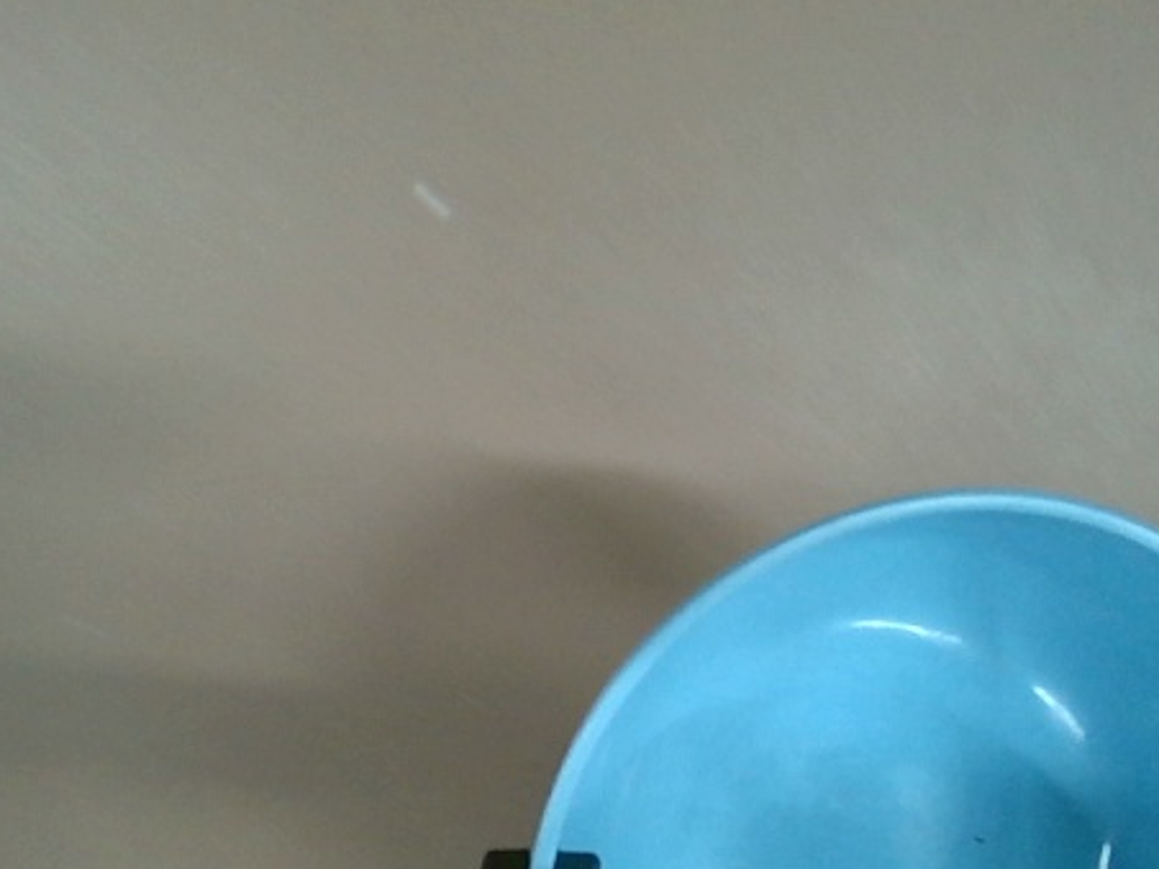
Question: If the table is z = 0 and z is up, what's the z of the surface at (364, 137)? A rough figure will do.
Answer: Its height is 0.00 m.

